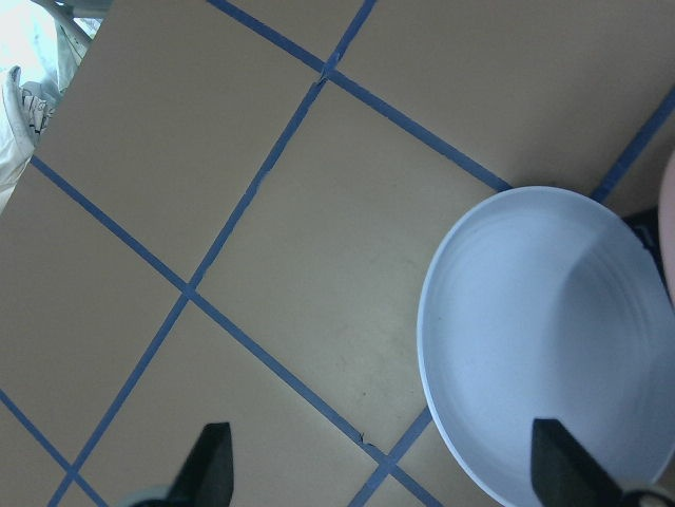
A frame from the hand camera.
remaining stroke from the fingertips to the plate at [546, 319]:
7 inches
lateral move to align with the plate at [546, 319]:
Right by 5 inches
